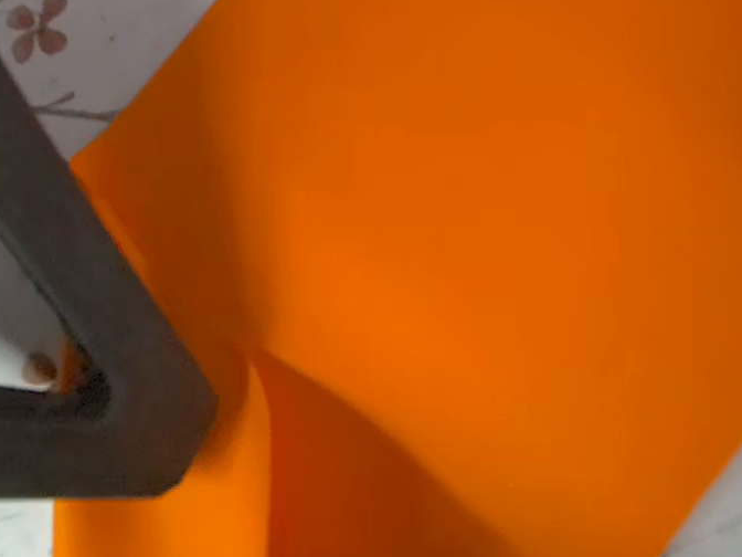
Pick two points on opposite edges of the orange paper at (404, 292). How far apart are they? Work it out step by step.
Real size ≈ 9.9 cm
Opposite edges: (144, 90), (688, 512)
Size in the image = √((688 - 144)² + (512 - 90)²) = 688 px
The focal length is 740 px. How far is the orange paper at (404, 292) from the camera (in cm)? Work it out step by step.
Depth = focal length × real size / size in the image = 740 × 9.9 / 688 = 10.6 cm
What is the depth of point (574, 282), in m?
0.100
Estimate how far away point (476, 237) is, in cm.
10.6
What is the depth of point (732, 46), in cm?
10.2
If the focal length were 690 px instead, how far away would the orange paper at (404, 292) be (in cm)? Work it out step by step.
Depth = focal length × real size / size in the image = 690 × 9.9 / 688 = 9.9 cm
